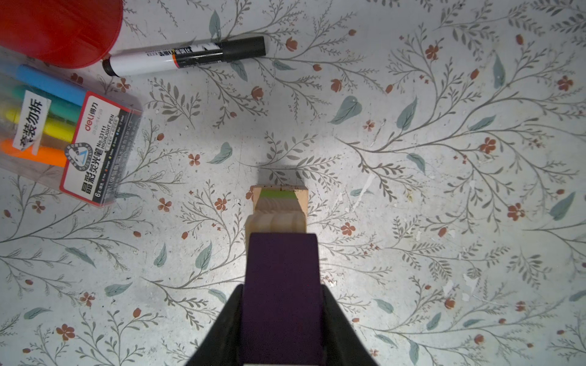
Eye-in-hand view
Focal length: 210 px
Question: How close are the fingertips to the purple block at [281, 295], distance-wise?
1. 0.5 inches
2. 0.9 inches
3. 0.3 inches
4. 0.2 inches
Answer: 2. 0.9 inches

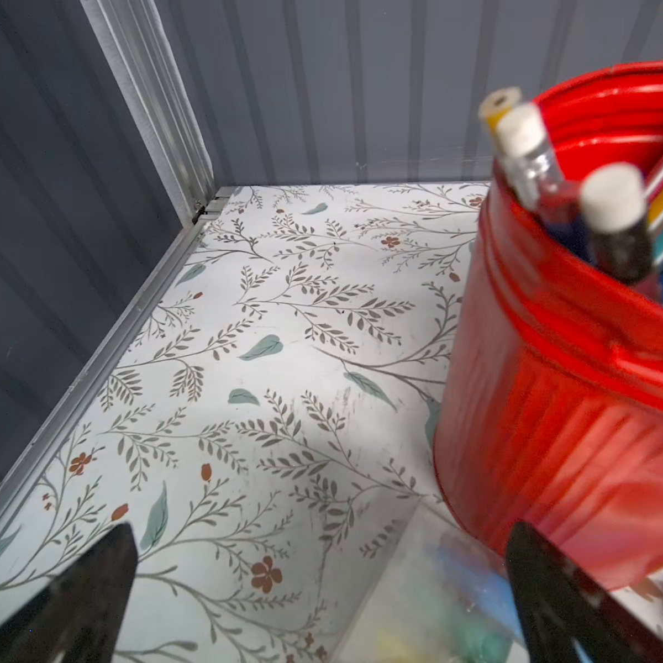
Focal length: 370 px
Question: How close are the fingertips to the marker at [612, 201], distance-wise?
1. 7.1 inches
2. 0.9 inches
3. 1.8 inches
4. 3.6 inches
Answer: 4. 3.6 inches

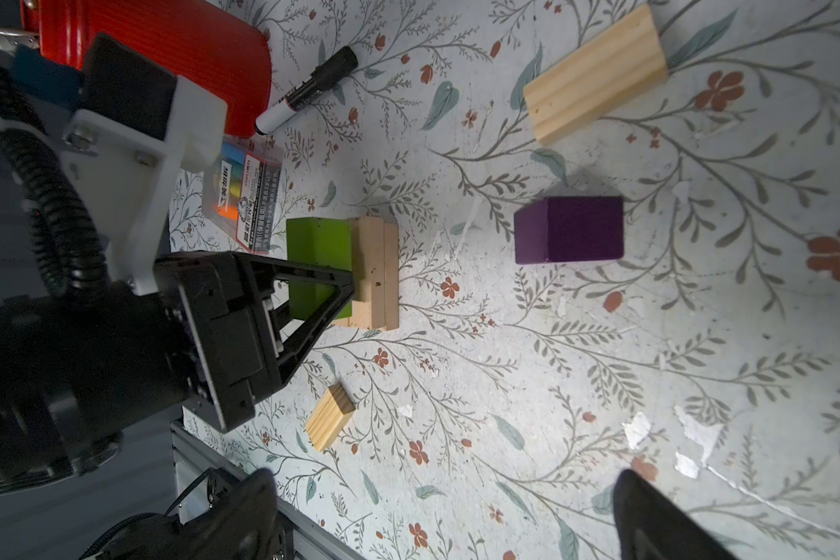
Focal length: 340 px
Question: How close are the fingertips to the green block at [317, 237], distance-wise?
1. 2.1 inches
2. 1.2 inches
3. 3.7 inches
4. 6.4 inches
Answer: 4. 6.4 inches

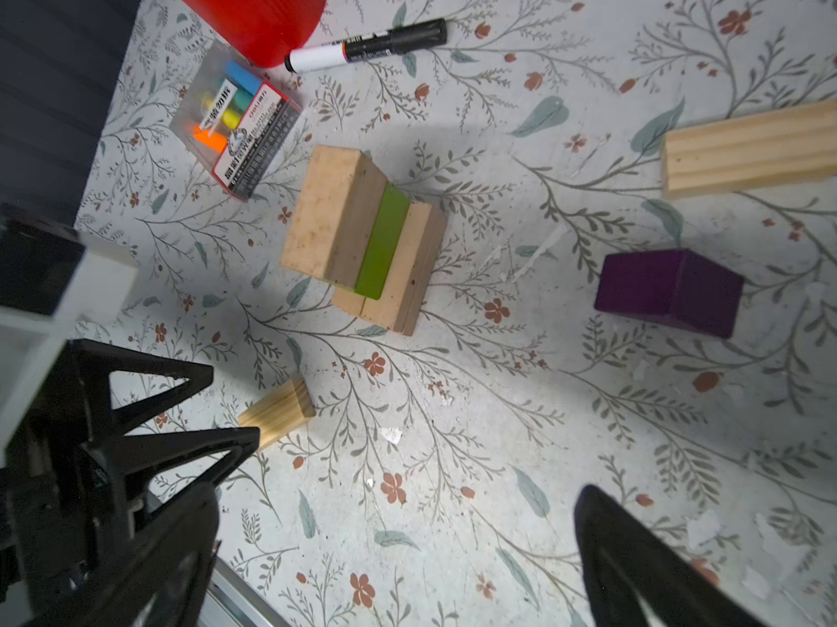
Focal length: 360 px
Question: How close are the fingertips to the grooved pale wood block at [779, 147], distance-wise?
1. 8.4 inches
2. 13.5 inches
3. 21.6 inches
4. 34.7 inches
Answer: 1. 8.4 inches

